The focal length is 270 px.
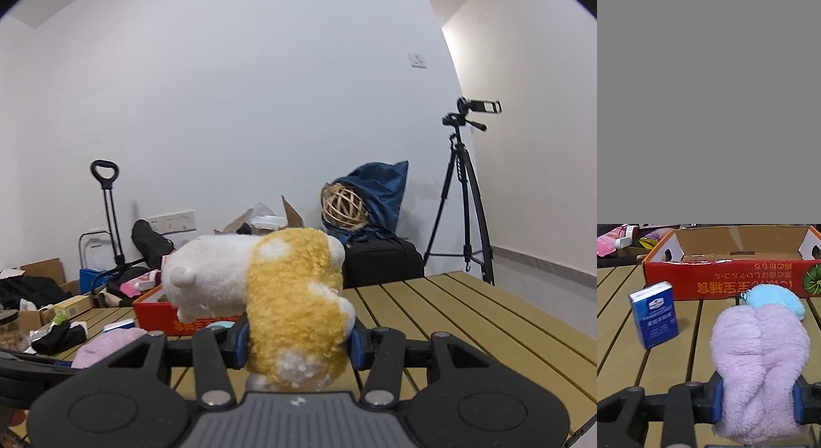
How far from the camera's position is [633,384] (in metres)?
0.30

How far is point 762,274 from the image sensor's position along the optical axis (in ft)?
1.35

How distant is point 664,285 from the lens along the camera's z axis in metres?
0.33

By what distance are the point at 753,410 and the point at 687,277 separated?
1.129 ft

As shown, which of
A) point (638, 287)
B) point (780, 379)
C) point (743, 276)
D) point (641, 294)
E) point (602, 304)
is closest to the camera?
point (780, 379)

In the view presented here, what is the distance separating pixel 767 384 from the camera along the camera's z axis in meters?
0.12

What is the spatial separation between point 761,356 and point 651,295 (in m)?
0.22

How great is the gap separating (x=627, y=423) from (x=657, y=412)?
2.3 cm

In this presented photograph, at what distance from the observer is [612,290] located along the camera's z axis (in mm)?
521

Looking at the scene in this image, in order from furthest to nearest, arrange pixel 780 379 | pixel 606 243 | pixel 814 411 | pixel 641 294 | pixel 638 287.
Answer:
1. pixel 606 243
2. pixel 638 287
3. pixel 641 294
4. pixel 780 379
5. pixel 814 411

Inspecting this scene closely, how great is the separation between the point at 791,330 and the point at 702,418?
2.70 inches

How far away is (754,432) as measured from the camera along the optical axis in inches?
4.45

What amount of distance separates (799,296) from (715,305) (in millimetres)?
141

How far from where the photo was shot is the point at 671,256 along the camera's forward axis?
22.06 inches

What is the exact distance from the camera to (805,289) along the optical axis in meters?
0.42

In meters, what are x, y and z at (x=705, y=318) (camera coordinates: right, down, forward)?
(-0.006, -0.026, 0.406)

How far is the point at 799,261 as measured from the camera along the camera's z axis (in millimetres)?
394

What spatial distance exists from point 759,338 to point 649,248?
26.10 inches

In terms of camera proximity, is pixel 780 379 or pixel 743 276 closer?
pixel 780 379

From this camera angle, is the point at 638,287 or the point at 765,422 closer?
the point at 765,422

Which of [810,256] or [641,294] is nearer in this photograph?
[641,294]

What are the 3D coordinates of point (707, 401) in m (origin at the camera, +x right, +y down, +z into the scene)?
(-0.001, 0.026, 0.105)

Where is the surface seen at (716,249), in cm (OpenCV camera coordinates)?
(1.5, -20.6, 62.3)
